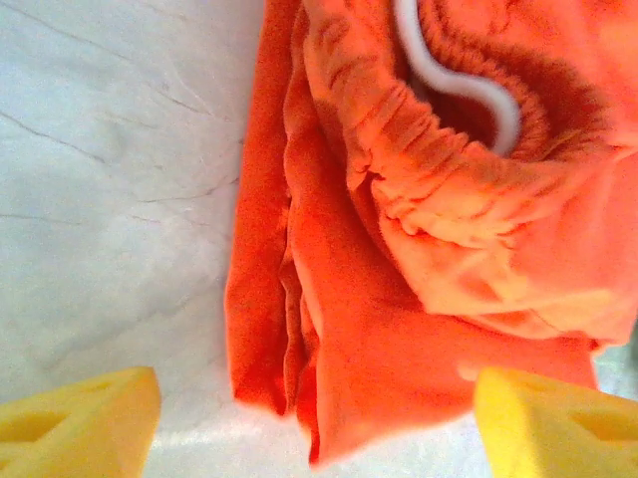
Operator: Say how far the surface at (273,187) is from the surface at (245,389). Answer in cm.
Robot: 5.9 cm.
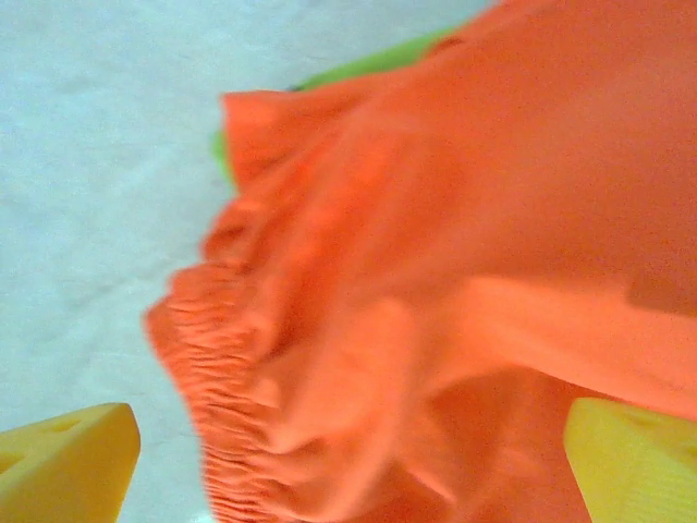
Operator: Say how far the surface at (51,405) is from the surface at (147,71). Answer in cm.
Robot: 26.8 cm.
